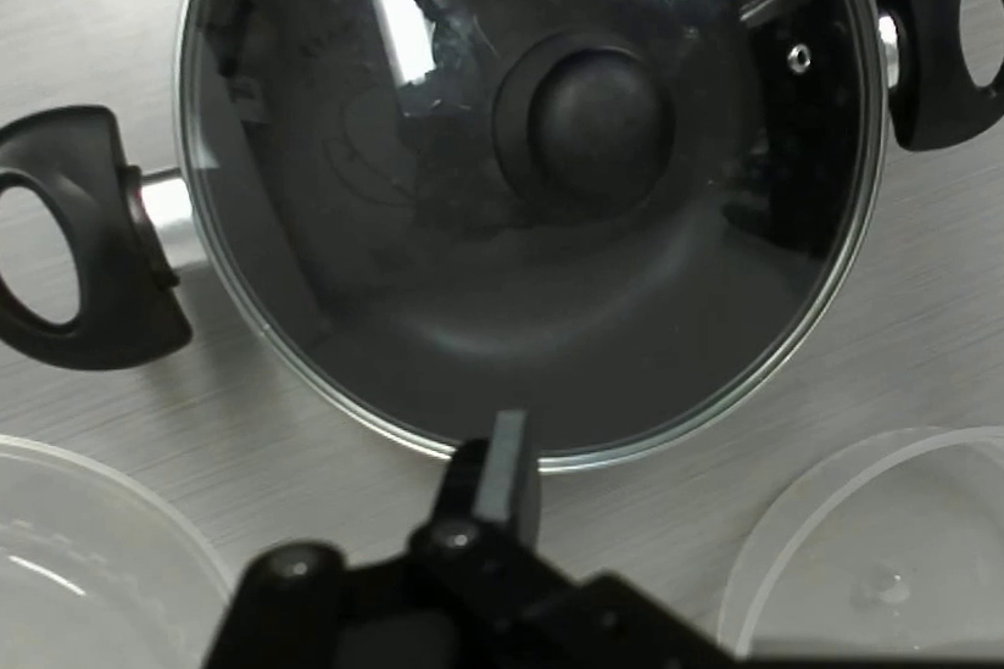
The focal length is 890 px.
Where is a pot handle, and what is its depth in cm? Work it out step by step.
Pixel: (140, 295)
Endpoints: (11, 124), (96, 370)
Size in the image = √((96 − 11)² + (370 − 124)²) = 260 px
Real size ≈ 7.7 cm
Depth = focal length × real size ÷ size in the image = 890 × 7.7 ÷ 260 = 26.4 cm
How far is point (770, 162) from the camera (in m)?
0.340
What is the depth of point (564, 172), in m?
0.263
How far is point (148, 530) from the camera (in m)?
0.392
